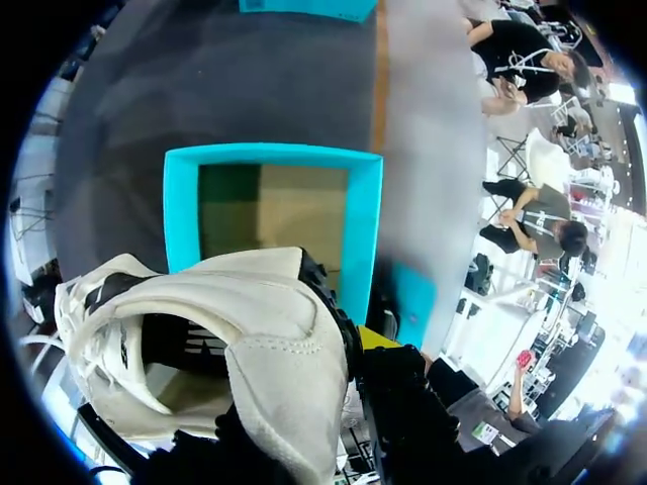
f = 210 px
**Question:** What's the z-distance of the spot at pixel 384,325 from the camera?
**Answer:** It's roughly 1.096 m from the lens.

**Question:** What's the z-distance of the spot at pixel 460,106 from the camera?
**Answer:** It's roughly 0.448 m from the lens.

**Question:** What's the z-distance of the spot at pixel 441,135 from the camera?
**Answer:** It's roughly 0.552 m from the lens.

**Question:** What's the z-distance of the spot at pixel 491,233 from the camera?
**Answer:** It's roughly 1.333 m from the lens.

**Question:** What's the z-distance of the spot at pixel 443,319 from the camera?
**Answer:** It's roughly 0.750 m from the lens.

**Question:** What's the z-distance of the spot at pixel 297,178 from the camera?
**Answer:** It's roughly 0.374 m from the lens.

